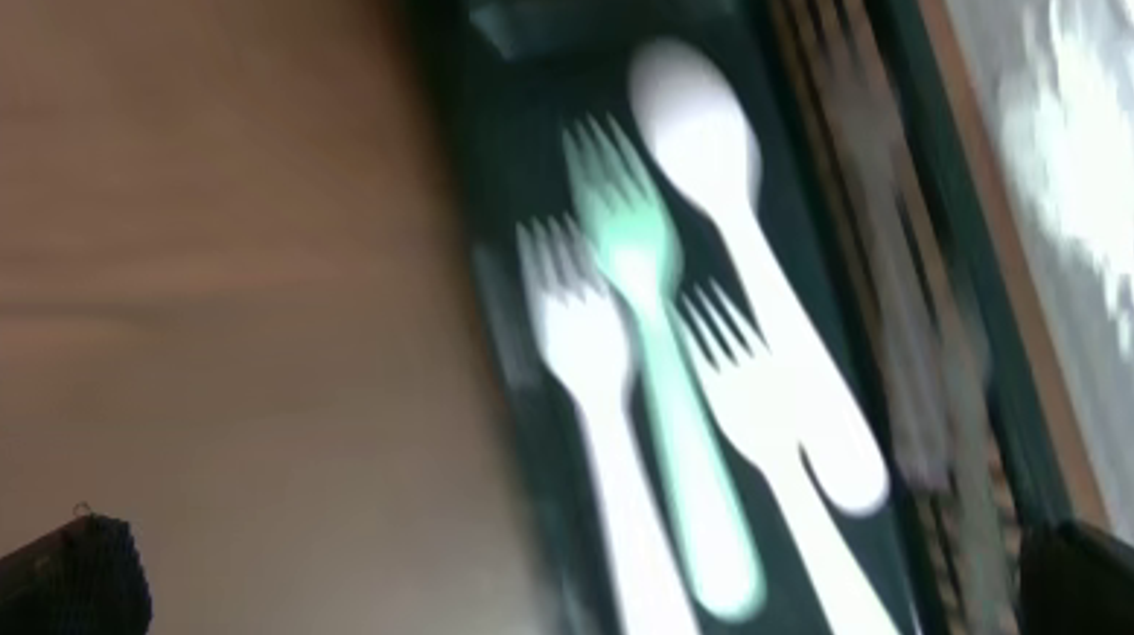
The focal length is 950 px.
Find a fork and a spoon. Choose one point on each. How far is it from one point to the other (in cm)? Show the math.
Fork: pixel (578, 330), depth: about 30.3 cm
Spoon: pixel (689, 112), depth: about 31.3 cm
Gap in the image plane: about 8.0 cm
Depth gap = 31.3 - 30.3 = 1.0 cm
Total distance = sqrt(gap in the image plane^2 + depth gap^2) = sqrt(8.0^2 + 1.0^2) = 8.1 cm
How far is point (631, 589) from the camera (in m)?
0.297
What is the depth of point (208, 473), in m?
0.296
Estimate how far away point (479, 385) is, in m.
0.305
